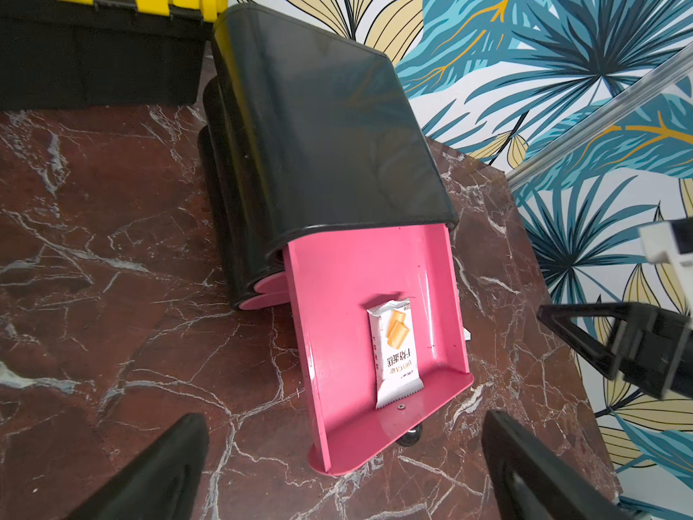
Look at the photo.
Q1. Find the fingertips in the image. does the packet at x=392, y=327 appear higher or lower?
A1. Higher

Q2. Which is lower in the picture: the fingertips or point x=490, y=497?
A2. Point x=490, y=497

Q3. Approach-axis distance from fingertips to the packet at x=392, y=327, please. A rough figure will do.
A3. 144 mm

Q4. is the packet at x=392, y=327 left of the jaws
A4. Nope

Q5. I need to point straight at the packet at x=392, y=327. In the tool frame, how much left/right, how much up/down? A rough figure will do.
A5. 44 mm right, then 81 mm down

